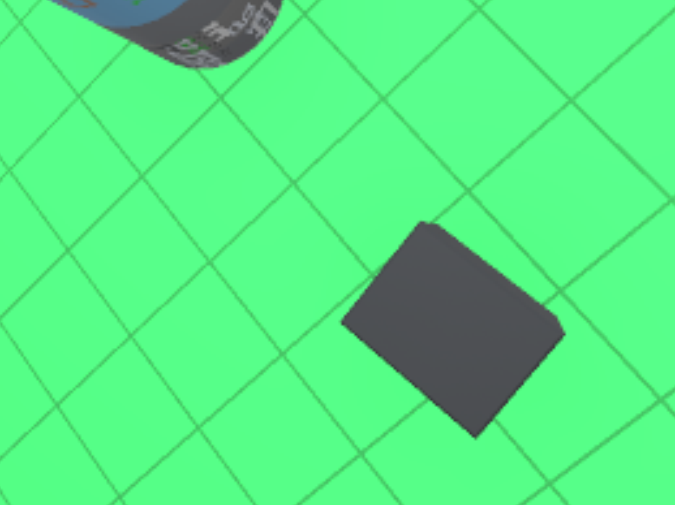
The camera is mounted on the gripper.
Is the spot at pixel 225,61 or the block at 454,326 the nearer one? -> the block at 454,326
Tell me the distance from the camera to the spot at pixel 50,180. -> approximately 23.4 cm
Give me the range from the camera to the spot at pixel 605,352. -> approximately 19.2 cm
Compute the depth of the spot at pixel 66,165 in camera coordinates. -> approximately 23.3 cm
Please report the distance between the lens and the spot at pixel 261,149. -> approximately 21.5 cm
Looking at this photo, what's the depth of the spot at pixel 496,66? -> approximately 19.8 cm
Can you tell how far the spot at pixel 340,227 is from the camera? -> approximately 21.0 cm
